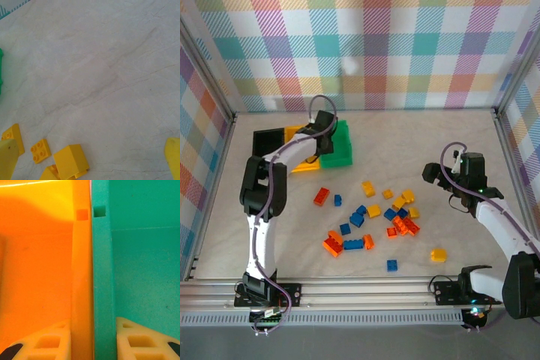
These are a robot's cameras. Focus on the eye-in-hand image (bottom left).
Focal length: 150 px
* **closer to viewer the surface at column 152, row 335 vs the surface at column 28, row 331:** The surface at column 152, row 335.
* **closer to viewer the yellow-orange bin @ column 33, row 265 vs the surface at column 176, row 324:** The surface at column 176, row 324.
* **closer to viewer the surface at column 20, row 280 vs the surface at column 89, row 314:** The surface at column 89, row 314.
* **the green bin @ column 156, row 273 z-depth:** 148mm.
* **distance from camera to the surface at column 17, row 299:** 162mm.
